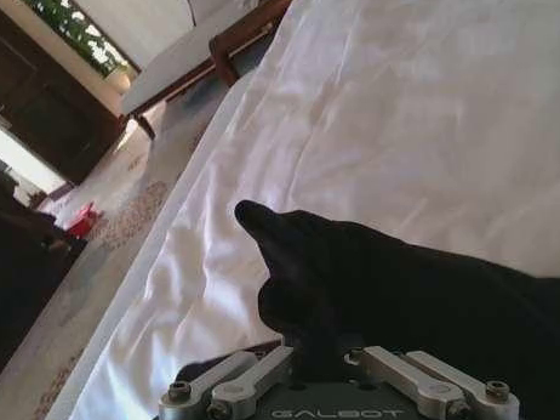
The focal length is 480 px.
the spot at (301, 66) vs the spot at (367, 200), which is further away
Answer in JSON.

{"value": "spot at (301, 66)"}

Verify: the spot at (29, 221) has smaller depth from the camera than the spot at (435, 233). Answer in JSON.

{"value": false}

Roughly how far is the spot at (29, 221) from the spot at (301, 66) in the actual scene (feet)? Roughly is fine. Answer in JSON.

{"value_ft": 10}

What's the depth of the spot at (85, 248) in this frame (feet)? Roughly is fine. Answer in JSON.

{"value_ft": 11}

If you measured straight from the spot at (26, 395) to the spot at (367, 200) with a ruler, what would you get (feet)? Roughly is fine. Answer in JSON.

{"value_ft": 8}

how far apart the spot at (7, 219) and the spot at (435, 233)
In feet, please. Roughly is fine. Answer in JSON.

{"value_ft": 11}

